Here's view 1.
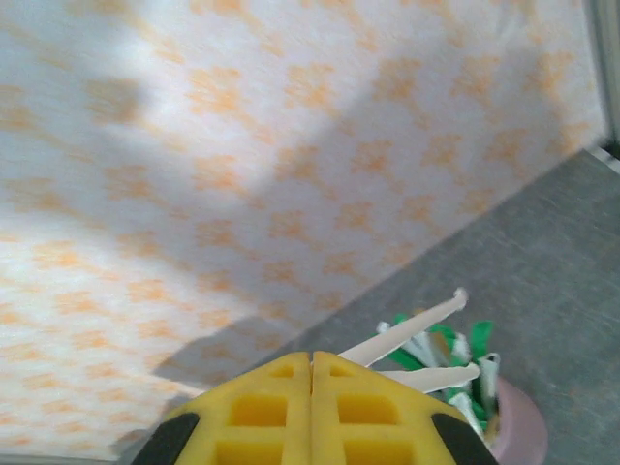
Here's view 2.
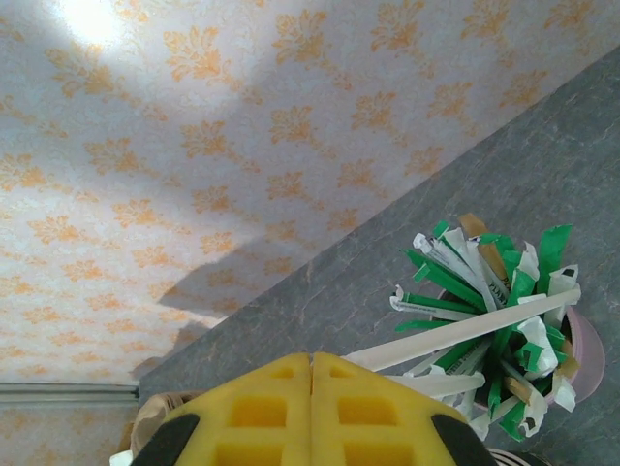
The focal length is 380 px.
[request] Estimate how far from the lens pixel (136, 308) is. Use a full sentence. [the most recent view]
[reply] Pixel (136, 308) sits 637 mm from the camera.
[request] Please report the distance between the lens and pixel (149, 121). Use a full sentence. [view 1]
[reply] The distance between the camera and pixel (149, 121) comes out to 372 mm.
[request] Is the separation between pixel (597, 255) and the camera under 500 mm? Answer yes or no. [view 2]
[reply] Yes
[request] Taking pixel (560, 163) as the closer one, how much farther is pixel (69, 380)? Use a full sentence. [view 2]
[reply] From the camera, pixel (69, 380) is more distant than pixel (560, 163) by 371 mm.
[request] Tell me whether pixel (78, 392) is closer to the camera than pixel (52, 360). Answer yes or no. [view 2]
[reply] No
